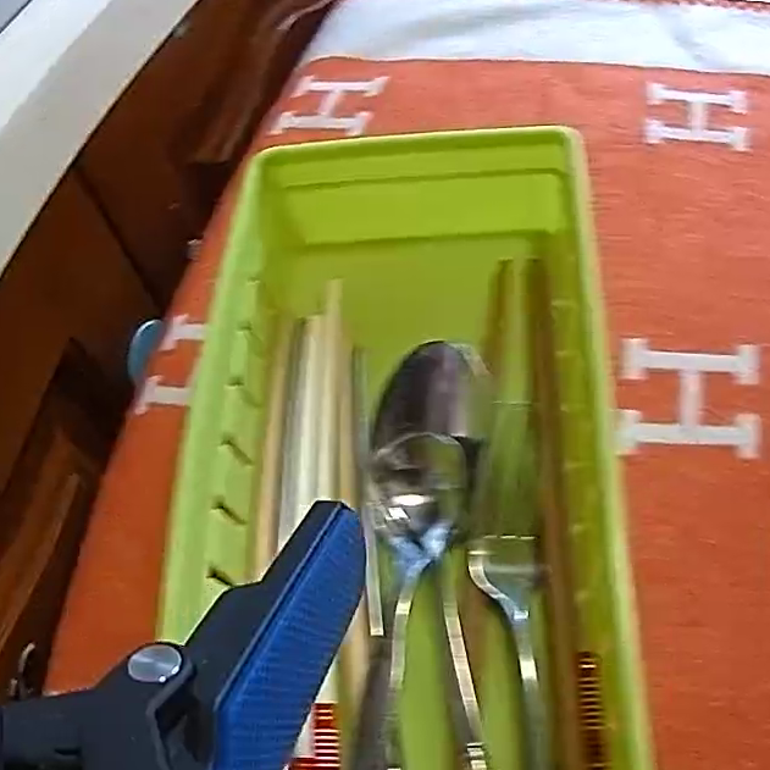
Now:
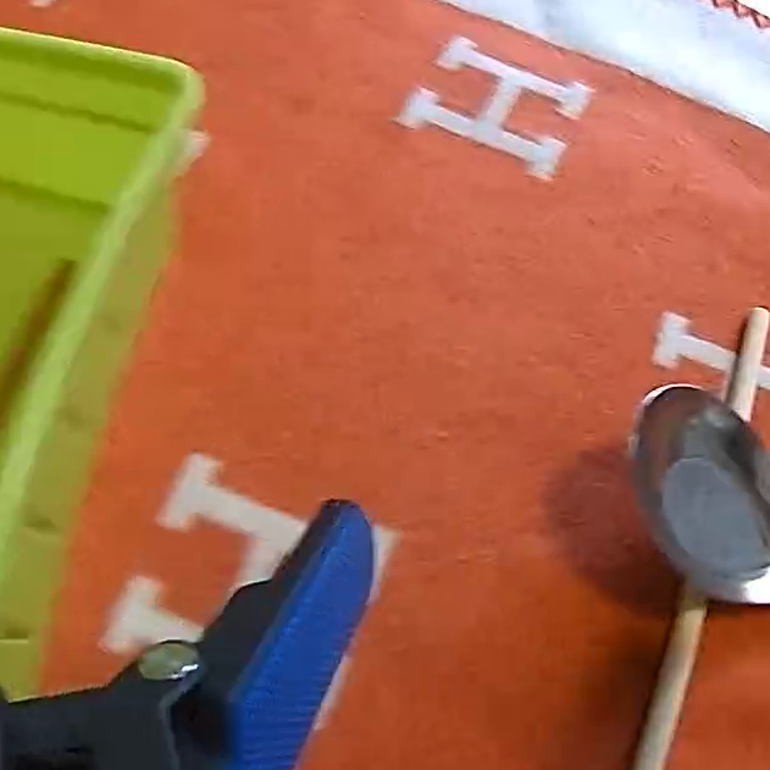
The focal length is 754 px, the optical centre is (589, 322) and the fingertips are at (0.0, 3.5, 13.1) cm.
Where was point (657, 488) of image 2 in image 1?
out of view
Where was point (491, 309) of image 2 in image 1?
[752, 225]
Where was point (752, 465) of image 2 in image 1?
out of view
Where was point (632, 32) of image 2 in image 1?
[748, 49]
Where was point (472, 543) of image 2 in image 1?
out of view
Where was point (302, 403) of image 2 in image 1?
[671, 300]
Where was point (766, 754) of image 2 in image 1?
out of view
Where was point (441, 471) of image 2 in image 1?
[764, 310]
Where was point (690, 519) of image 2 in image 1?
out of view
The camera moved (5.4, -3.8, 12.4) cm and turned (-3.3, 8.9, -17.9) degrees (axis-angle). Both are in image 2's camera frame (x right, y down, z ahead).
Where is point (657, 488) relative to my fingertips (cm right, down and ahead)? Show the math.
In image 1: out of view, so can't triangulate
Depth by eye ≈ 14.1 cm
Right of the camera = (x - centre x) · depth / focal length = (657 - 589) · 14.1 / 754 = 1.3 cm
Down from the camera = (y - centre y) · depth / focal length = (488 - 322) · 14.1 / 754 = 3.1 cm
Offset = (right, down, depth) - fingertips = (1.3, 3.1, 14.1) - (0.0, 3.5, 13.1) = (1.3, -0.4, 1.0) cm
Is that point where the fingertips would close? maybe
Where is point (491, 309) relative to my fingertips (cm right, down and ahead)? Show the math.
In image 1: (752, 225)
Lens distortion: small
Corrected for the turn = (752, 225) rotated by (3.3, -8.9, 17.9) degrees = (663, 220)
Shift in x = 663 - 491 = 172 px
Pixels from centre = 663 - 589 = 74 px
Depth = (focal length · move right - pixels from centre · move ahead) / shift = (754 · 5.4 - 74 · 12.4) / 172 = (4071.6 - 917.6) / 172 = 3154 / 172 = 18.3 cm
Right of the camera = (x - centre x) · depth / focal length = (491 - 589) · 18.3 / 754 = -2.4 cm
Down from the camera = (y - centre y) · depth / focal length = (309 - 322) · 18.3 / 754 = -0.3 cm
Offset = (right, down, depth) - fingertips = (-2.4, -0.3, 18.3) - (0.0, 3.5, 13.1) = (-2.4, -3.8, 5.2) cm
Is that point where the fingertips would close? no
